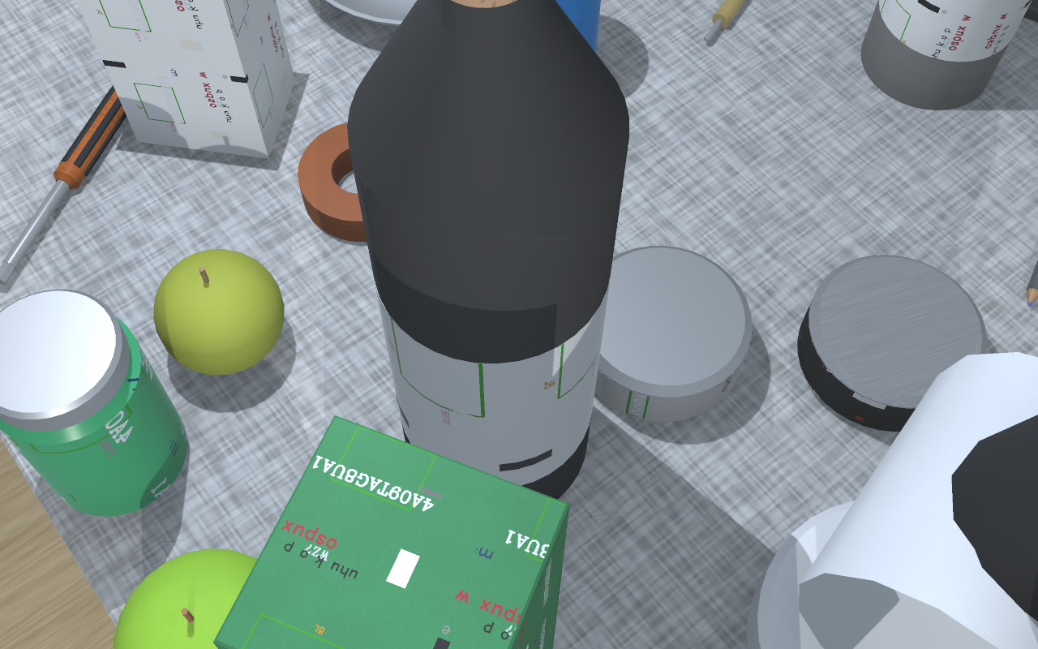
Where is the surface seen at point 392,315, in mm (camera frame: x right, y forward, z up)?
(-45, 412, 3)

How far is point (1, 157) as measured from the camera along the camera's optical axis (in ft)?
2.118

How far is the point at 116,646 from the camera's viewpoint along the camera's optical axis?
0.457 meters

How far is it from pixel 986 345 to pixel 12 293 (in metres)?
0.489

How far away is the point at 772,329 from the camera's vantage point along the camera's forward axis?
59.3cm

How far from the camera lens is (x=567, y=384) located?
0.442 metres

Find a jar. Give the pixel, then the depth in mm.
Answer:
(86, 404), 455 mm

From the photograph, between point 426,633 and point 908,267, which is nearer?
point 426,633

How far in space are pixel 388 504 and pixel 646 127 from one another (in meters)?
0.395

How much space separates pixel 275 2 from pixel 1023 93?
42.9 centimetres

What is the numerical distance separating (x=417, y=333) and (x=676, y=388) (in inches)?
6.83

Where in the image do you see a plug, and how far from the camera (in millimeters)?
(724,16), 689 millimeters

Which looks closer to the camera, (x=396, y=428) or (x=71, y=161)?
(x=396, y=428)

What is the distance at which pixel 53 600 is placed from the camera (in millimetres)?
1430

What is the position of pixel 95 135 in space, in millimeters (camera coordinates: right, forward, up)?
(-232, 635, 103)

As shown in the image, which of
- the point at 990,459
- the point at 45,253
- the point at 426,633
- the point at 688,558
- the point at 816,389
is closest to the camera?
the point at 426,633

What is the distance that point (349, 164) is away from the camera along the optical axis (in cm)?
63.7

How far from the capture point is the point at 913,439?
1.285 feet

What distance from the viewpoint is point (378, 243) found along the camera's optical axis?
375 millimetres
